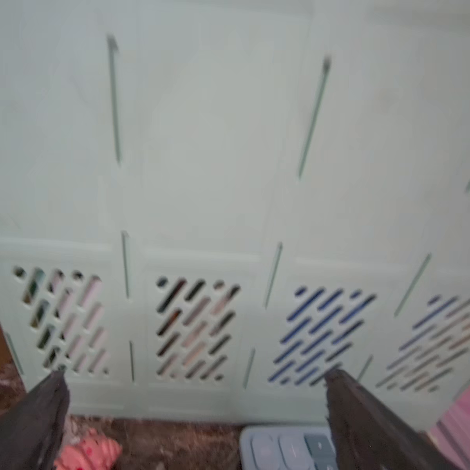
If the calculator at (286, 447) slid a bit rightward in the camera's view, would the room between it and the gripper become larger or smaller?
Larger
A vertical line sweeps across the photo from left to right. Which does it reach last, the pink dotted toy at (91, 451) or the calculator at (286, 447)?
The calculator
